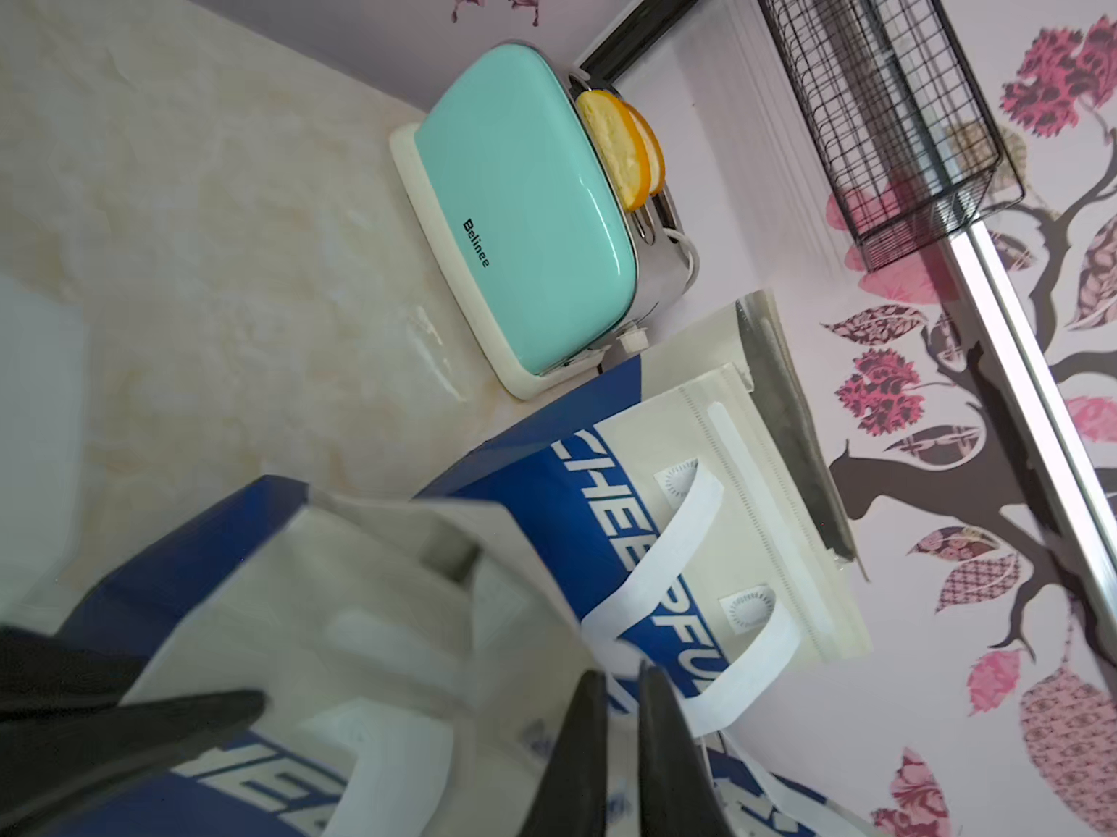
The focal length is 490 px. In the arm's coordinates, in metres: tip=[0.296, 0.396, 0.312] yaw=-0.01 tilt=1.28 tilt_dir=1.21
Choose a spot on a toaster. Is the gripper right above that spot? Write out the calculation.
Toaster: pixel (559, 269)
Spot straight below the gripper: (183, 766)
Offset right in the picture ≈ 0.084 m
Offset up in the picture ≈ 0.340 m
Picture right, in the arm's axes = (cos(yaw), sin(yaw)) = (cos(-0.01), sin(-0.01)) = (1.000, -0.010)
Picture up, in the arm's axes = (-sin(yaw), cos(yaw)) = (0.010, 1.000)
Move = offset right × picture right + offset up × picture up = 0.084 × (1.000, -0.010) + 0.340 × (0.010, 1.000) = (0.087, 0.339) m
Goal = tip + move = (0.296, 0.396) + (0.087, 0.339) = (0.383, 0.735) m
Length of the move = √(0.087² + 0.339²) = 0.350 m
Lined up (within 0.02 m)? 0.350 ≥ 0.02, so no
